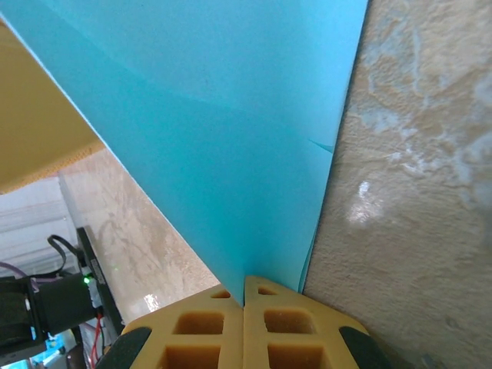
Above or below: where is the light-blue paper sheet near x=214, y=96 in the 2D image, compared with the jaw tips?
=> Above.
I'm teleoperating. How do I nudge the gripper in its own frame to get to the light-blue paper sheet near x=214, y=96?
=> 7 mm to the left, then 60 mm up, then 2 mm back.
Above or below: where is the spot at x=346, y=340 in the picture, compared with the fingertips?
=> Below.
